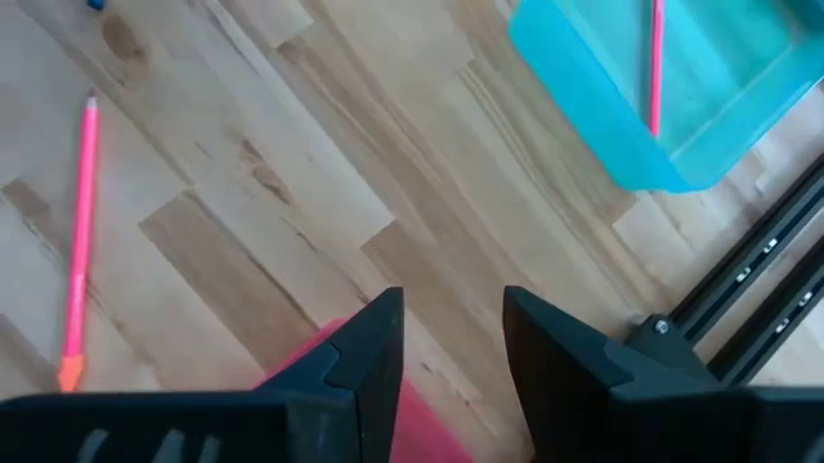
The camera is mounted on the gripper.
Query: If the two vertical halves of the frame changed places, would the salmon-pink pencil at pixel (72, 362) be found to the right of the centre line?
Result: yes
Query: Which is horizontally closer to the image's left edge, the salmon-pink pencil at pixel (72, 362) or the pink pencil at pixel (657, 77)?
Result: the salmon-pink pencil
